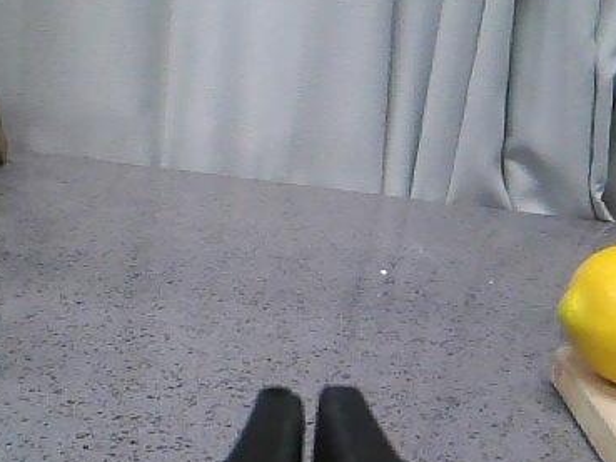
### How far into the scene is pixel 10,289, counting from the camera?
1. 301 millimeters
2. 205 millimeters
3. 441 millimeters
3.

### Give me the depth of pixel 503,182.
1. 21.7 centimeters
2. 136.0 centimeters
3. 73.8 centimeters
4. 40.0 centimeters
3.

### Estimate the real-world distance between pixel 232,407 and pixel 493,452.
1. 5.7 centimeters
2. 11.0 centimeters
2.

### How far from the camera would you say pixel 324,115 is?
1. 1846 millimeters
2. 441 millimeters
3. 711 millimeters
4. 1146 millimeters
3.

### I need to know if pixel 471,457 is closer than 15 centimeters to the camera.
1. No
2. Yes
1.

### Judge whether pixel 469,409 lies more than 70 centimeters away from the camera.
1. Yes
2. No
2.

